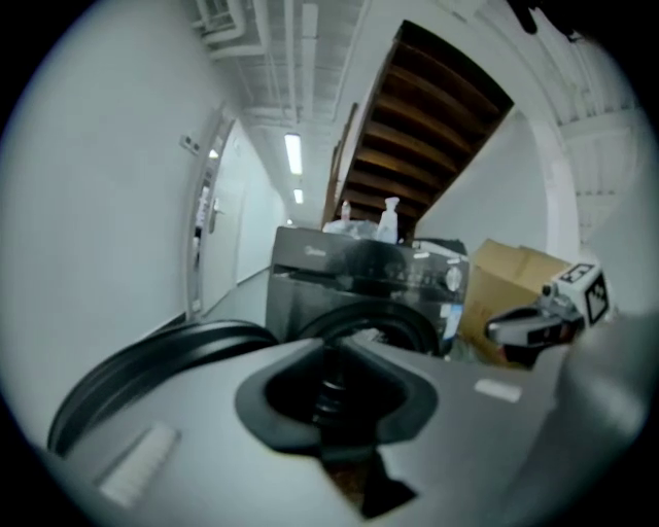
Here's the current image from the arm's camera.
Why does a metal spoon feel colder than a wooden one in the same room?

Metal conducts heat away from your hand faster than wood does.

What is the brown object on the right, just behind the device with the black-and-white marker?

A cardboard box

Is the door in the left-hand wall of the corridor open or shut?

Open

depth from camera for the surface at column 214, row 214

1233 mm

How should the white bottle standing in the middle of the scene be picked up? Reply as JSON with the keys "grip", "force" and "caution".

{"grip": "around the middle of the body", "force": "gentle", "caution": "keep it upright in case it holds liquid"}

